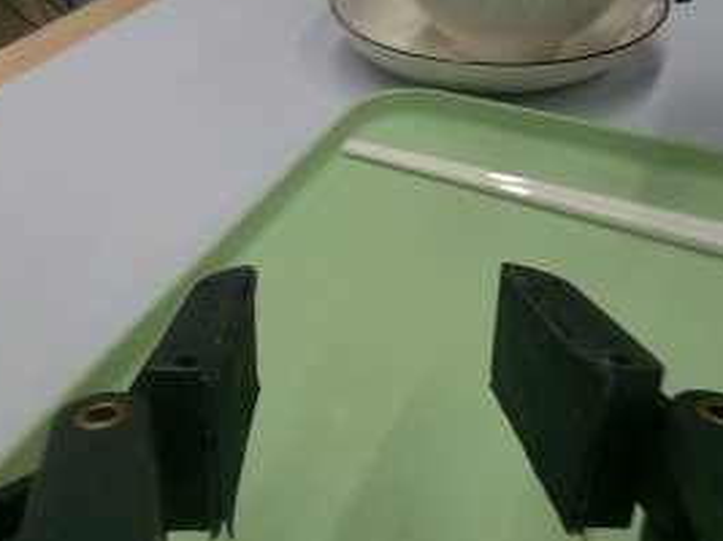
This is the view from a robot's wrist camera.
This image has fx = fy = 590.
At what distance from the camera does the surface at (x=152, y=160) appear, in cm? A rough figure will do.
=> 28
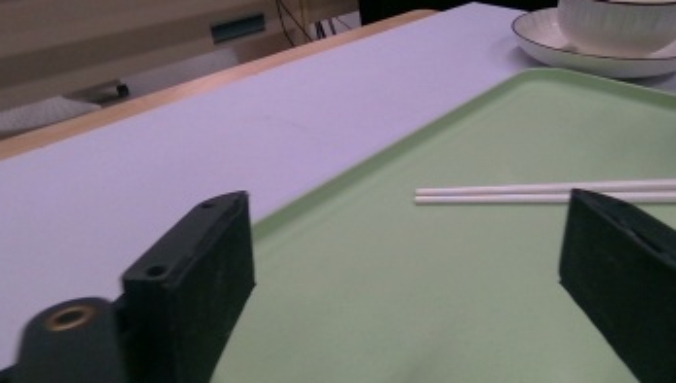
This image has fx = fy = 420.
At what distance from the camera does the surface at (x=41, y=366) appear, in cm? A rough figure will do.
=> 5
